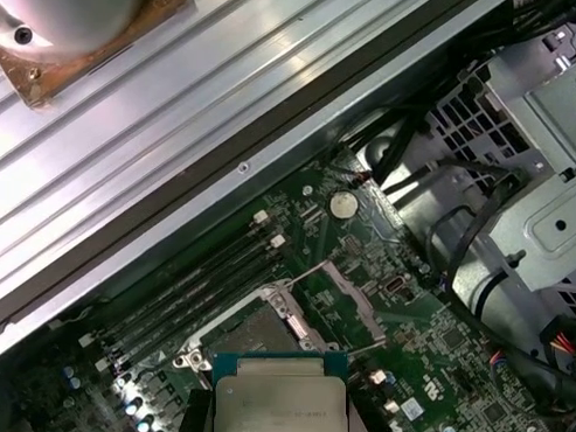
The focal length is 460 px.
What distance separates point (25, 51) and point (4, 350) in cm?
24.9

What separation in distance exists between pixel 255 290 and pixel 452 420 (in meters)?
0.167

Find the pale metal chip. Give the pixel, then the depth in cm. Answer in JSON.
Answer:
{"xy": [280, 430], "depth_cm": 14.3}

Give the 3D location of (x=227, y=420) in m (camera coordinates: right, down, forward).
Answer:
(-0.019, 0.065, 0.143)

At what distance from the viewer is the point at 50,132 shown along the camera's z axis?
0.355 metres

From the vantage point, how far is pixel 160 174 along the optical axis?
13.96 inches

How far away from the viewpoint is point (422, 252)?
1.114 ft

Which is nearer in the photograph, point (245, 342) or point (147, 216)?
point (147, 216)

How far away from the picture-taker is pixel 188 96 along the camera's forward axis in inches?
14.35

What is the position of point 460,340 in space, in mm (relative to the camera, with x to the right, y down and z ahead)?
(123, 89, 336)

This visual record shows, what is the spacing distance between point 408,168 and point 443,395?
0.552 ft

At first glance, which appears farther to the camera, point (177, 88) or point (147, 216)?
point (177, 88)

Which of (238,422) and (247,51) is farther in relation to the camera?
(247,51)

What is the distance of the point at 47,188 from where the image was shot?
1.149 feet

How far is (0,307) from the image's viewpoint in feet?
0.575

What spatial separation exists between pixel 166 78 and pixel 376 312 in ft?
0.796

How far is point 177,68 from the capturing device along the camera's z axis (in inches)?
14.43

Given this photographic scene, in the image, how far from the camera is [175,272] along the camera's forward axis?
328 millimetres
